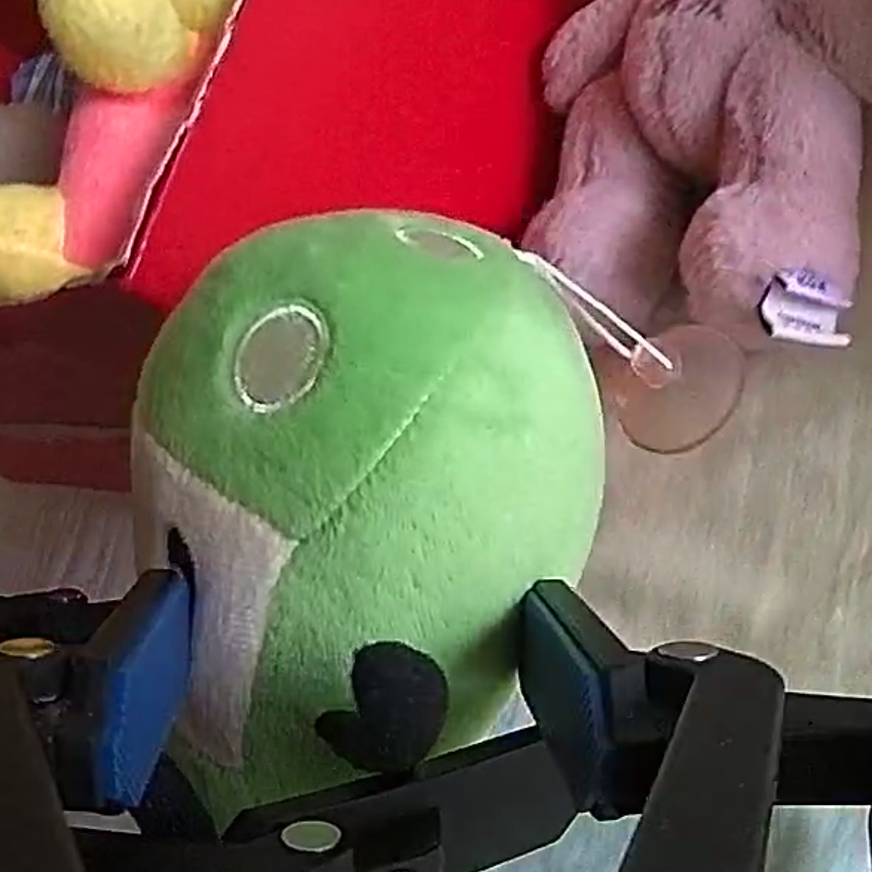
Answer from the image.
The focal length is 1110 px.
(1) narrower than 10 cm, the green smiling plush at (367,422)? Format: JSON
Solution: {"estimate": true}
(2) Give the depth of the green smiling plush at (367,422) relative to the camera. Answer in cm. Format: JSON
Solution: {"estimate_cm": 12.7}
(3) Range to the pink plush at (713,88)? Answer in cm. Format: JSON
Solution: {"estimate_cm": 25.0}
